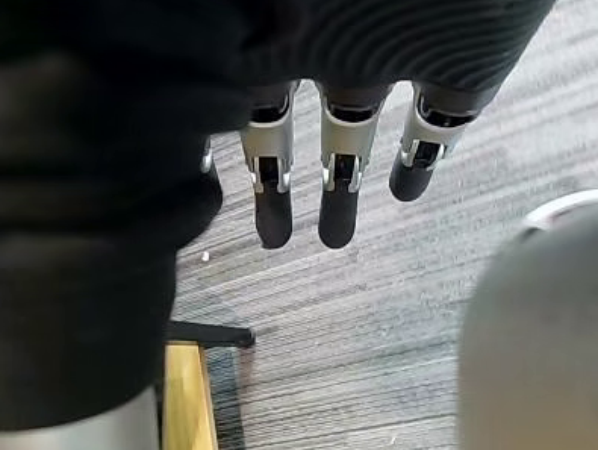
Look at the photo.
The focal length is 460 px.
Q: How much farther from the viewer is point (503,432) than point (215,176) in centimeters?
A: about 7.4 centimetres
Q: what depth is point (371,391) at
[centimeters]
A: about 56.3 centimetres
Q: Give the 3D distance separating point (215,176) and point (351,73). [centimeters]
A: about 2.7 centimetres
Q: Estimate depth: point (453,423). [centimeters]
A: about 51.7 centimetres
